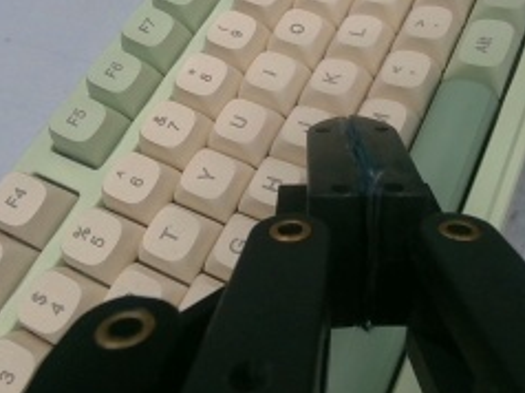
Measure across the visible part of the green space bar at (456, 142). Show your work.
Physical size ≈ 1.5 cm
Opposite edges: (425, 129), (478, 151)
Apparent size = √((478 − 425)² + (151 − 129)²) = 57 px
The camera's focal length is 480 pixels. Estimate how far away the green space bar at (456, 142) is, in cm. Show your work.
Distance from the camera = focal length × physical size ÷ apparent size = 480 × 1.5 ÷ 57 = 12.6 cm
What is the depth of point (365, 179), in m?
0.086
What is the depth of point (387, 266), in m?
0.083
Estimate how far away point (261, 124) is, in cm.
13.9
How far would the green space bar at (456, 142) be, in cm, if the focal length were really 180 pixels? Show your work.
Distance from the camera = focal length × physical size ÷ apparent size = 180 × 1.5 ÷ 57 = 4.7 cm
